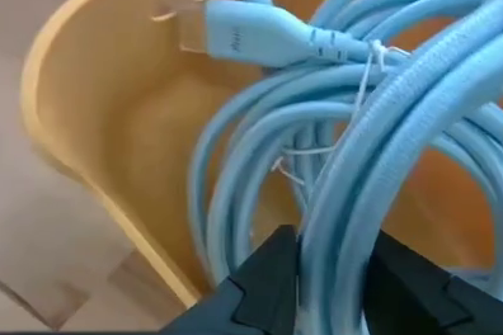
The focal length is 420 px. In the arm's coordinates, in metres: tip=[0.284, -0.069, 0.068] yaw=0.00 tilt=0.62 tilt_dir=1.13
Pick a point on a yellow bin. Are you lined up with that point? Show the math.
Yellow bin: at (122, 95)
Where the gripper would land if it went straight down: (336, 248)
Gap right in the image ~ -0.062 m
Gap up in the image ~ 0.056 m
Image right, in the arm's axes = (cos(yaw), sin(yaw)) = (cos(0.00), sin(0.00)) = (1.000, 0.000)
Image up, in the arm's axes = (-sin(yaw), cos(yaw)) = (0.000, 1.000)
Move = gap right * image right + gap up * image up = -0.062 * (1.000, 0.000) + 0.056 * (0.000, 1.000) = (-0.062, 0.056) m
Goal = tip + move = (0.284, -0.069) + (-0.062, 0.056) = (0.222, -0.013) m
Length of the move = sqrt((-0.062)**2 + 0.056**2) = 0.084 m
Lined up (within 0.02 m)? 0.084 >= 0.02, so no
